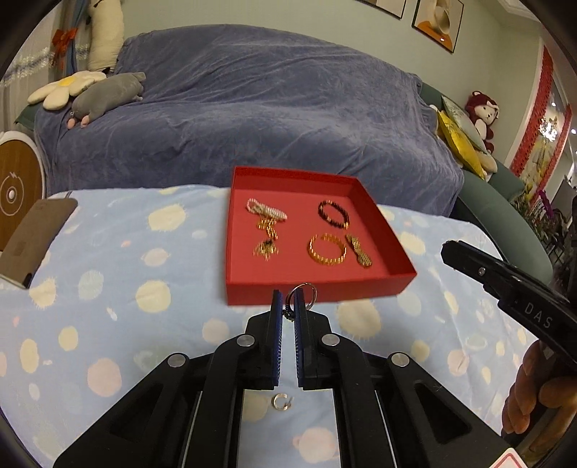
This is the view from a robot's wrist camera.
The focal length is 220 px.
larger camera distance the light blue cloth at [126, 288] or pixel [129, 225]:
pixel [129, 225]
pixel [233, 80] distance from the light blue cloth at [126, 288]:
1077 millimeters
pixel [471, 262]/pixel [288, 108] farther from lens:
pixel [288, 108]
nearer the camera, pixel [179, 345] or pixel [233, 80]:
pixel [179, 345]
